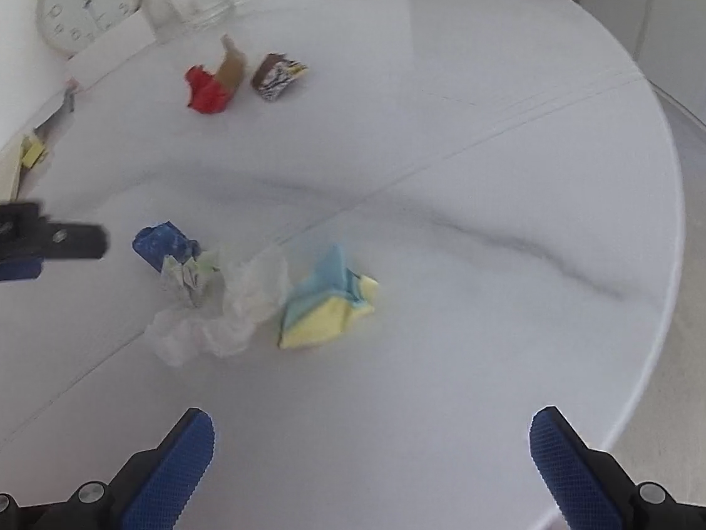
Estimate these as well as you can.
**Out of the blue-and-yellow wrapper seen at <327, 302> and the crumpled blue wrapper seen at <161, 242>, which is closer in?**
That's the blue-and-yellow wrapper.

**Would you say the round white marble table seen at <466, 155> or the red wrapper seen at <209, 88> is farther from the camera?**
The red wrapper, by depth.

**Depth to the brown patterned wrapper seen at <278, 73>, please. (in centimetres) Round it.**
I'd estimate 34 cm.

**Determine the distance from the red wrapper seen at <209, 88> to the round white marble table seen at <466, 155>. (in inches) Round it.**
About 11 in, straight-line.

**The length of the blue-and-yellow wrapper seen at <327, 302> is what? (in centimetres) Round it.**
I'd say 6 cm.

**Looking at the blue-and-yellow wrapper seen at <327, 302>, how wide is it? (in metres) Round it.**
Close to 0.04 m.

